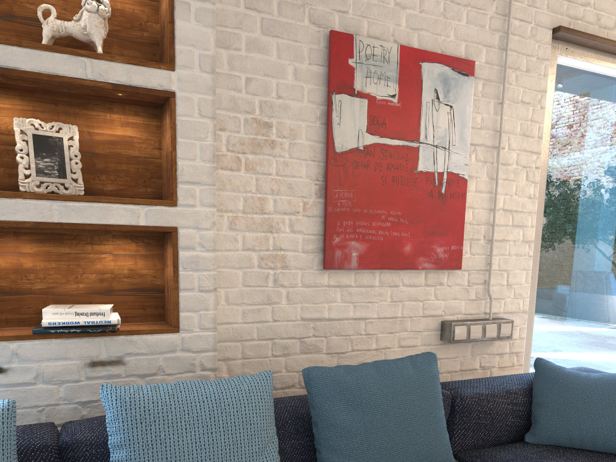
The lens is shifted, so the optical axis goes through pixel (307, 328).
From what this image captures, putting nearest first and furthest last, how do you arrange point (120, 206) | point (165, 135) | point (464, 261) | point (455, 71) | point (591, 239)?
1. point (120, 206)
2. point (165, 135)
3. point (455, 71)
4. point (464, 261)
5. point (591, 239)

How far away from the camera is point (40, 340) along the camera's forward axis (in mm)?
1688

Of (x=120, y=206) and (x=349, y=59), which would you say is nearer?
(x=120, y=206)

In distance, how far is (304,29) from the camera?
2075 millimetres

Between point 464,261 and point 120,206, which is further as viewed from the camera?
point 464,261

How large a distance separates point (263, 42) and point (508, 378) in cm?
174

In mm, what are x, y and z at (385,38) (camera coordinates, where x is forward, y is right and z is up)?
(2230, 329, 1235)

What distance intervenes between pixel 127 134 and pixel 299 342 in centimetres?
105

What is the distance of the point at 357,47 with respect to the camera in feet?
7.04

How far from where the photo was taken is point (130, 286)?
6.37ft

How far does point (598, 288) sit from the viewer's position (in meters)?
3.18

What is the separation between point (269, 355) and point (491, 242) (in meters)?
1.27

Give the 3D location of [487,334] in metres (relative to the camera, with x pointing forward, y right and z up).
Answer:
(2.61, 0.89, -0.03)

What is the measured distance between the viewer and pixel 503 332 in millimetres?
2656

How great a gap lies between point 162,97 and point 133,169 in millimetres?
282

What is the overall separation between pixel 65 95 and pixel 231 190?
64cm

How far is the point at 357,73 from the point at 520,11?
3.27 ft

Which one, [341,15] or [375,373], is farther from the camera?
[341,15]

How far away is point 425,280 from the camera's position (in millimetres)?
2504

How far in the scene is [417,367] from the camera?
1.89m

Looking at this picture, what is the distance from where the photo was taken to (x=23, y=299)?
1.80 m

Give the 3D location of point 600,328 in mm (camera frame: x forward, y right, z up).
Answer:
(3237, 1803, 4)

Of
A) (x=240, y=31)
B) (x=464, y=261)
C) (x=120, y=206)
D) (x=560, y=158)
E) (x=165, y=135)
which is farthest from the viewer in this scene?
(x=560, y=158)
